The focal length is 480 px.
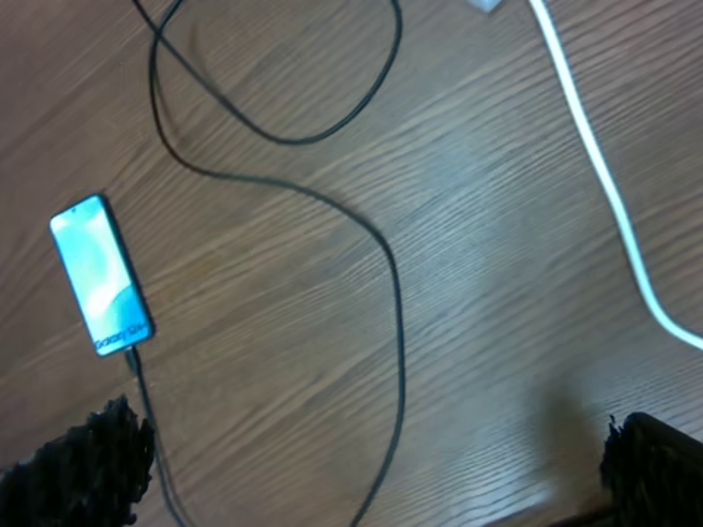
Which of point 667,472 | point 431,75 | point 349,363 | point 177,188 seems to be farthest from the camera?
point 177,188

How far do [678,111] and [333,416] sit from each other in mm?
384

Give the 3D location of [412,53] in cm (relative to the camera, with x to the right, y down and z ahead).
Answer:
(5.2, -17.8, 39.9)

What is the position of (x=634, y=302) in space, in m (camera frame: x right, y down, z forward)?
(0.224, 0.031, 0.356)

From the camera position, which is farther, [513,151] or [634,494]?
[513,151]

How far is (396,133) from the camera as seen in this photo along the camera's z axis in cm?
40.8

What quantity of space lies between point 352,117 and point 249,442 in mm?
326

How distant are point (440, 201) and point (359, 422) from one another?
0.701ft

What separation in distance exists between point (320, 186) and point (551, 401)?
0.273 meters

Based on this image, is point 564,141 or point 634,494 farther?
point 564,141

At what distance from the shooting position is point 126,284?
50.0 centimetres

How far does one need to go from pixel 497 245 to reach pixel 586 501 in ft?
0.713

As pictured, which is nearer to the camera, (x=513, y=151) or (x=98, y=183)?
(x=513, y=151)

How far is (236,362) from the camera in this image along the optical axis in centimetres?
47.5

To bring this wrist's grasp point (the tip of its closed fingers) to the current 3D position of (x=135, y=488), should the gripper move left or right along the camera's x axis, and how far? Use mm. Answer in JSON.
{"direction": "left", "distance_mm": 48}

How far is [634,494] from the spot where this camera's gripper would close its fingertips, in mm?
49

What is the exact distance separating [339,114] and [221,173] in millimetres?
129

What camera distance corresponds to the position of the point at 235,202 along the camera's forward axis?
46.3cm

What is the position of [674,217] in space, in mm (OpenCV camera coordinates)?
(248, -35, 343)

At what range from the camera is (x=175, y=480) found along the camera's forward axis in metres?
0.508

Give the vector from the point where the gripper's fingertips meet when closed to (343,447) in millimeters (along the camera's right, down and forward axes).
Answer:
(-14, 137, 350)

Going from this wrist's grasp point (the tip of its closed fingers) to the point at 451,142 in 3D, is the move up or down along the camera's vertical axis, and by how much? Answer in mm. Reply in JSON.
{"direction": "up", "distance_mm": 136}

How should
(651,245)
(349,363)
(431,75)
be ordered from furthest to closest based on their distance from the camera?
1. (349,363)
2. (431,75)
3. (651,245)

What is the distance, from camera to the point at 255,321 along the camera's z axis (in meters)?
0.465

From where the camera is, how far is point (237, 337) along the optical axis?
472 millimetres

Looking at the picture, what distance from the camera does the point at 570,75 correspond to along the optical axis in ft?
1.177

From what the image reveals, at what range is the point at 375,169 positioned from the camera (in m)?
0.417
